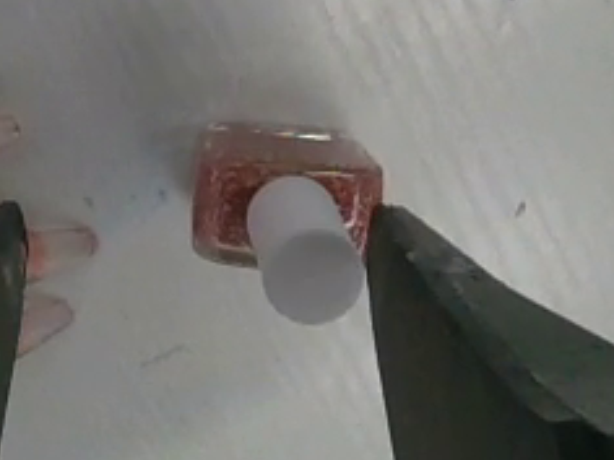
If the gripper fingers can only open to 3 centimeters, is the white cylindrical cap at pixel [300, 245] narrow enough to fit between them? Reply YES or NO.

YES

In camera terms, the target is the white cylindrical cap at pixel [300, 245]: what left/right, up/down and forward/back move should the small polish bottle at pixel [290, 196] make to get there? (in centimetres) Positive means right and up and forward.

0.0, -0.6, -1.8

